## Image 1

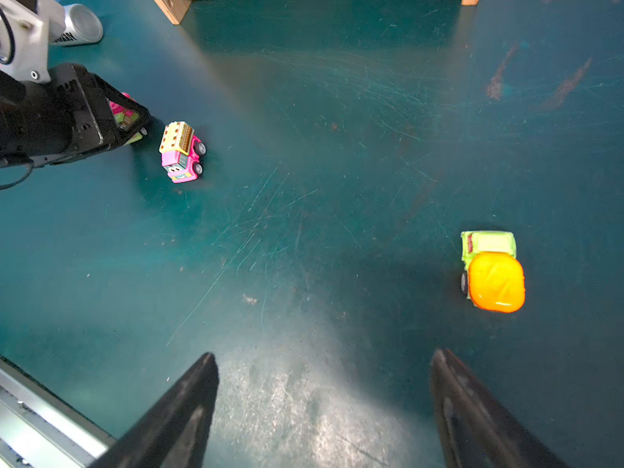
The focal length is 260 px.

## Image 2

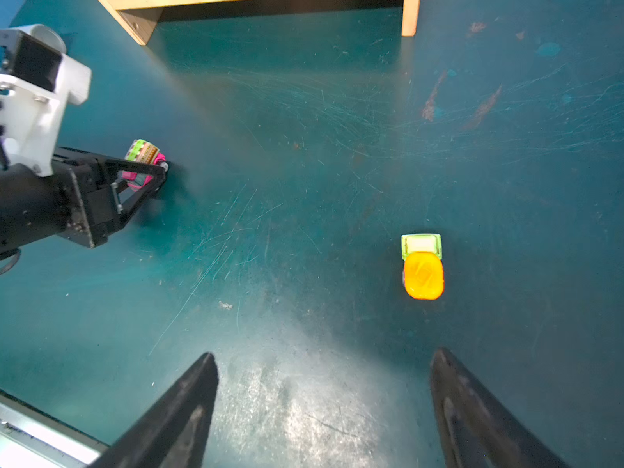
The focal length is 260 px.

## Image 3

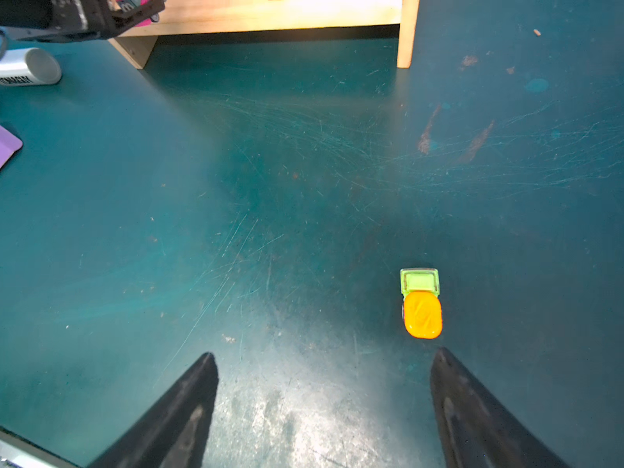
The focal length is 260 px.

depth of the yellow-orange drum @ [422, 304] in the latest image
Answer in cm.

Somewhere near 19 centimeters.

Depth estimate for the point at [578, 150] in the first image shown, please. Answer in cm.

It's about 18 centimeters away.

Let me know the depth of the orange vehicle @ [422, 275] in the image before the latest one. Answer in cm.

18 centimeters, roughly.

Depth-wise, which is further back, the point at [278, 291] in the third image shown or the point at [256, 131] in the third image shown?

Farther: the point at [256, 131] in the third image shown

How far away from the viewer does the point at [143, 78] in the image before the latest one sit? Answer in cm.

36 centimeters, roughly.

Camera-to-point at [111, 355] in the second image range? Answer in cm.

Its depth is about 27 centimeters.

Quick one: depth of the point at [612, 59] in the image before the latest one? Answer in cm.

22 centimeters from the camera.

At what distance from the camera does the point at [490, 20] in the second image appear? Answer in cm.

Somewhere near 25 centimeters.

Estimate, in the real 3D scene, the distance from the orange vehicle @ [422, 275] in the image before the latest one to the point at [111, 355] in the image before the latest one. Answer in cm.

About 29 centimeters, straight-line.

